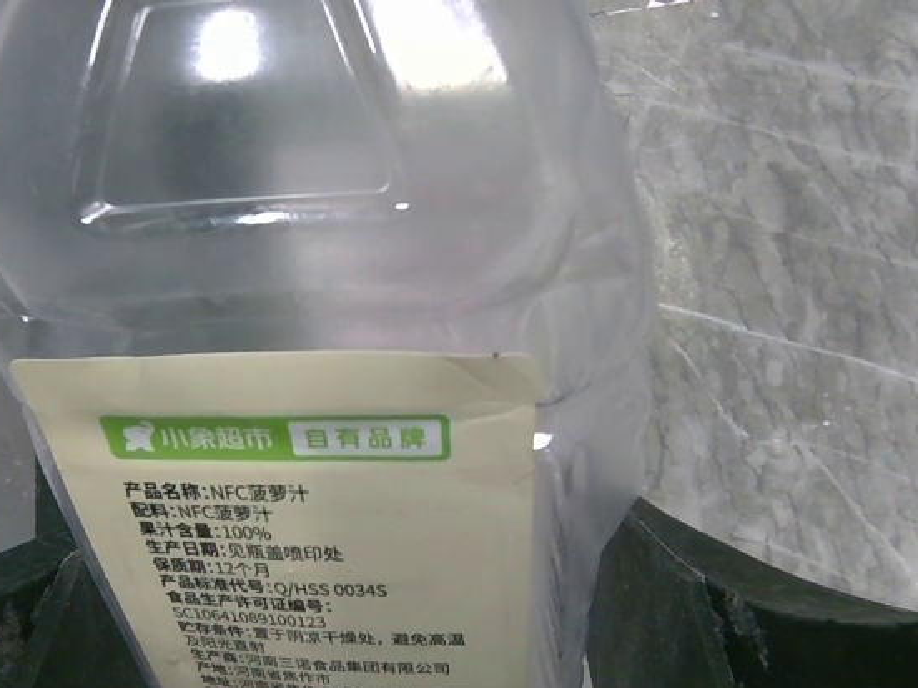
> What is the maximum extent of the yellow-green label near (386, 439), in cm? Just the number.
3.4
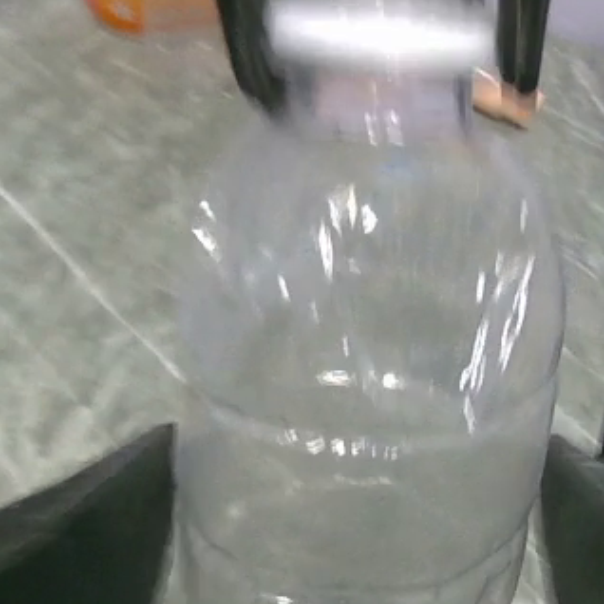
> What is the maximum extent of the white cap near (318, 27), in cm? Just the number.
3.0
